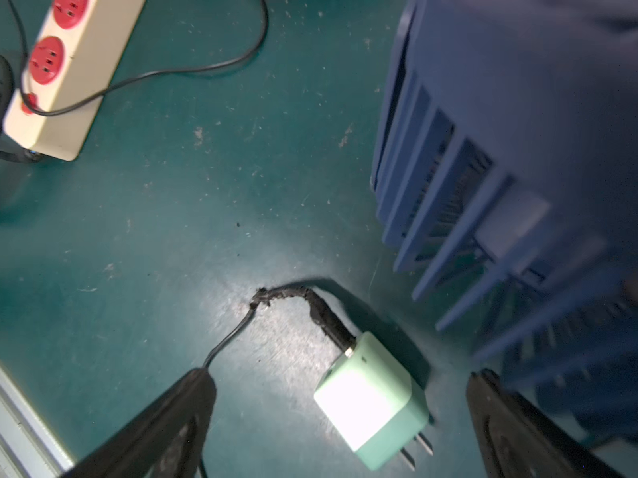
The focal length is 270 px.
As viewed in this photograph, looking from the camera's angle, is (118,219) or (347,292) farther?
(118,219)

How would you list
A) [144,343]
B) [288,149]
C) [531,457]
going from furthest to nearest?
1. [144,343]
2. [288,149]
3. [531,457]

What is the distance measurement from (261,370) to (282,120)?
16.3cm

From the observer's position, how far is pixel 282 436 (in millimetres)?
177

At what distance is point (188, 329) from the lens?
205 millimetres

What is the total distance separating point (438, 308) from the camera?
0.500 ft

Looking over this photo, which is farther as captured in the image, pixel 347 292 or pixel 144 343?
pixel 144 343

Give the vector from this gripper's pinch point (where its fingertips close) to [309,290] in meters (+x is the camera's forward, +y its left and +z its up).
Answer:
(0.066, 0.011, 0.020)

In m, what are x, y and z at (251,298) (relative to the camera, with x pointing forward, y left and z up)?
(0.191, 0.046, -0.038)

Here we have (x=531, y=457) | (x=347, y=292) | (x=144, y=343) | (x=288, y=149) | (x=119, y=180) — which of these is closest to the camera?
(x=531, y=457)

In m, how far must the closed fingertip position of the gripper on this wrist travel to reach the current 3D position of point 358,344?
0.048

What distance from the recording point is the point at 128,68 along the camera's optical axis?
9.60 inches

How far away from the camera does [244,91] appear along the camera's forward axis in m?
0.205

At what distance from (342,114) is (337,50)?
0.044 meters

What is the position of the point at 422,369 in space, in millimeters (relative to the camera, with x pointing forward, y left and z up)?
(153, -60, -70)

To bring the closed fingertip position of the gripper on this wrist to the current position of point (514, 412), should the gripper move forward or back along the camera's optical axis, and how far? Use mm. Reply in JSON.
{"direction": "back", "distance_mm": 24}

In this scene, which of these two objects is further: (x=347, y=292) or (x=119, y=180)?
(x=119, y=180)

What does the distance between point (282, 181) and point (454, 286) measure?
12.7 cm

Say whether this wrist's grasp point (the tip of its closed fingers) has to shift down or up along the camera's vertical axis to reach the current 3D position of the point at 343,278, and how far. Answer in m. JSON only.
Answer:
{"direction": "up", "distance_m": 0.025}

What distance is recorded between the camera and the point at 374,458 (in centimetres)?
13.0

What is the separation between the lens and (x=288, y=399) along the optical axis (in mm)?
177

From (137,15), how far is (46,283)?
0.236 metres

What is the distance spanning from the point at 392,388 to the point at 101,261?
0.813 ft

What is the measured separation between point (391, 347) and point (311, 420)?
2.67 inches

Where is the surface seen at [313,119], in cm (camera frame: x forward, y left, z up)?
(18.6, 0.3, 7.8)

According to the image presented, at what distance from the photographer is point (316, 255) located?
0.584ft

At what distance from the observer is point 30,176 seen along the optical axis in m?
0.273
